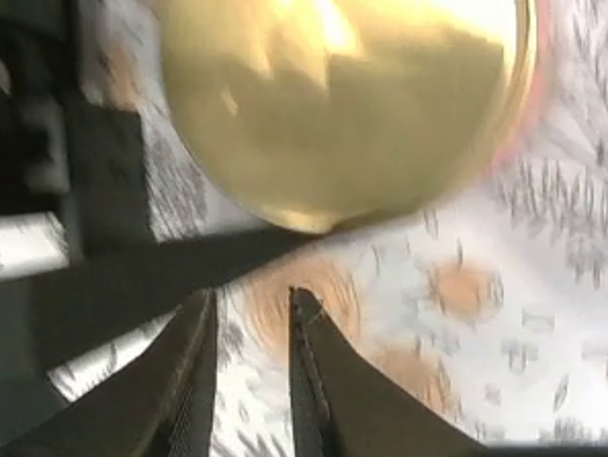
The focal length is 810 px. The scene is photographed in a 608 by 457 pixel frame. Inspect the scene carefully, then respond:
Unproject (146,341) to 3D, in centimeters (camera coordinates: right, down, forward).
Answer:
(-5.8, 4.1, 29.2)

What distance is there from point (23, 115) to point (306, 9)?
0.238 ft

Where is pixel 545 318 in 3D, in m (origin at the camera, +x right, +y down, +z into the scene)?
(0.067, 0.025, 0.228)

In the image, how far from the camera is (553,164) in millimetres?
218

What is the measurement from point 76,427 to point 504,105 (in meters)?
0.106

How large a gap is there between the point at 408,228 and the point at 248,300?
0.207ft

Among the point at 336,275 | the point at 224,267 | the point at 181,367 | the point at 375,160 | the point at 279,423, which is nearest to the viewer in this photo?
the point at 181,367

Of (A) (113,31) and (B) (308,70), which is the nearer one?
(B) (308,70)

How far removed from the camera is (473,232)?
0.232 metres

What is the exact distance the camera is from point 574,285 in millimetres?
222

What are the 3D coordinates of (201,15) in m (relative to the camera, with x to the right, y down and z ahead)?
(-0.023, -0.048, 0.178)

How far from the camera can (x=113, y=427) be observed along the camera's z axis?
83mm

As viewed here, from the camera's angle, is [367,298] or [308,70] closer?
[308,70]

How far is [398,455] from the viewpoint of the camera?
7.6 centimetres

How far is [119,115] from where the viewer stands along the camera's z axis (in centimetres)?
21.9

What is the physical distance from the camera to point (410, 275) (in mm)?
243

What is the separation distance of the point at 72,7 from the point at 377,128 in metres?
0.098

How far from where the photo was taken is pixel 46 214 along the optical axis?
7.82 inches

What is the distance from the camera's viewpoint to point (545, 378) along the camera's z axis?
0.231 m

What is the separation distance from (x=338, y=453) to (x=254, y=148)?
11.0 centimetres

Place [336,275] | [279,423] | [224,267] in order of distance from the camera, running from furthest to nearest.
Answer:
[279,423] → [336,275] → [224,267]

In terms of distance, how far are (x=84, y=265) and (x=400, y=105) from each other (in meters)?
0.071

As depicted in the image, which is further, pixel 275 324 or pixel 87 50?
pixel 275 324
